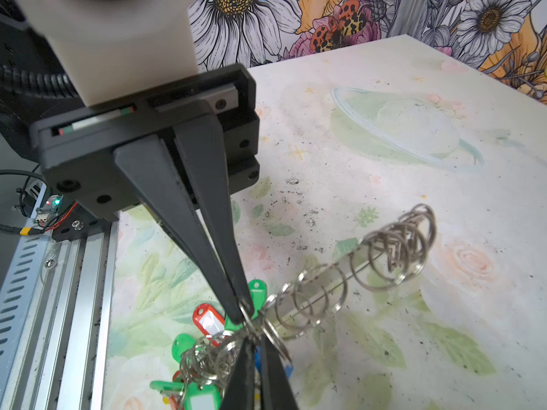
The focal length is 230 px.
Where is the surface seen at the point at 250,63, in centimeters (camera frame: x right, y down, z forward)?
(-6.2, -34.3, 61.1)

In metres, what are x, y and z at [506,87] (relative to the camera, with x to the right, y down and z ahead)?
(0.430, -0.204, 0.475)

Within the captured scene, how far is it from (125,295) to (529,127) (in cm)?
61.9

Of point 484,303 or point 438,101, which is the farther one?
point 438,101

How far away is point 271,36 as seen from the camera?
58.8cm

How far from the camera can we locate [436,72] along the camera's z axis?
0.517 meters

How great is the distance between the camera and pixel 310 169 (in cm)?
35.0

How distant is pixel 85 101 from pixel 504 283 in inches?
14.38

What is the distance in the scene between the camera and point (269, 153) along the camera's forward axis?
37.4 centimetres

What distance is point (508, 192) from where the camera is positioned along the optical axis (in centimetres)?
31.9

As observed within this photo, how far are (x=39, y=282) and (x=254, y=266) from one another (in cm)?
25.4

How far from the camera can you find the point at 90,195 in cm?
9.9

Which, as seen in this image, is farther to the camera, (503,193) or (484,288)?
(503,193)

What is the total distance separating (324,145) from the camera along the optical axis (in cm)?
38.2

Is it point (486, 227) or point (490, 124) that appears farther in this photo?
point (490, 124)

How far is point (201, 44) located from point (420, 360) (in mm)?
657

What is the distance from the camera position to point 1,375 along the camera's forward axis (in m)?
0.191
